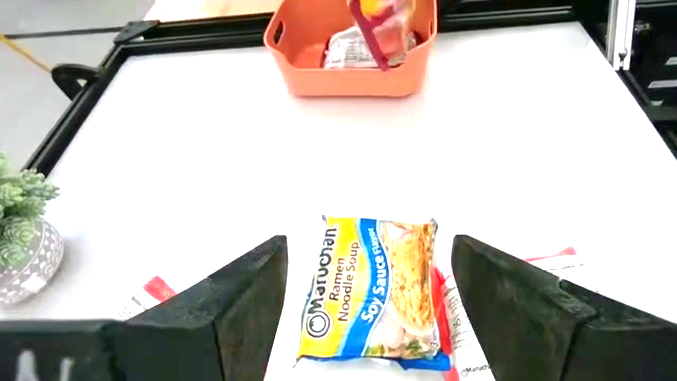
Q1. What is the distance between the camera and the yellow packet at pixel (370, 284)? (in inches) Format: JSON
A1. {"estimate_in": 10.8}

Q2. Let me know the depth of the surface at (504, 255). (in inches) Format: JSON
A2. {"estimate_in": 3.4}

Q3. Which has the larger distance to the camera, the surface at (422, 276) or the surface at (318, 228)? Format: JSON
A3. {"estimate": "surface at (318, 228)"}

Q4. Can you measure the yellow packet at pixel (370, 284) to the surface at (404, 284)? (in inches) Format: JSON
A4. {"estimate_in": 1.1}

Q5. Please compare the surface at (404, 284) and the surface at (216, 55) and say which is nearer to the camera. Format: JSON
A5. {"estimate": "surface at (404, 284)"}

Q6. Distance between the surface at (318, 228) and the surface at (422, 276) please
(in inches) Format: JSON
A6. {"estimate_in": 4.6}

